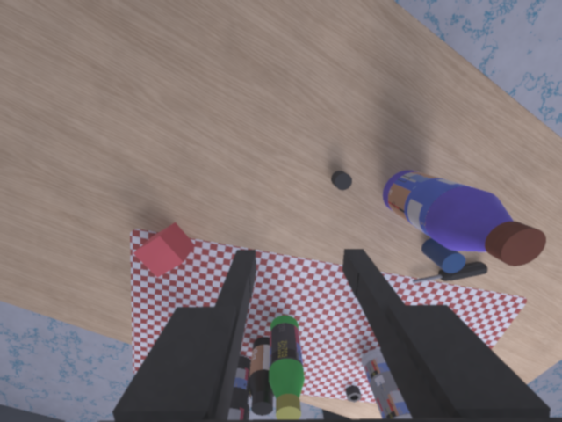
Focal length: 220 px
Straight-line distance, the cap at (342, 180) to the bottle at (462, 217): 12.1 cm.
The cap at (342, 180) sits 26.3 cm from the camera.
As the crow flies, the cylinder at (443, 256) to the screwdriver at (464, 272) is 7.4 cm.
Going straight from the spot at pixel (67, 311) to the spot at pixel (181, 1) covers 46.1 cm.
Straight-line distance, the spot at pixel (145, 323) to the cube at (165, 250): 18.6 cm.
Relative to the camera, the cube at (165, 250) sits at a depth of 26.4 cm.
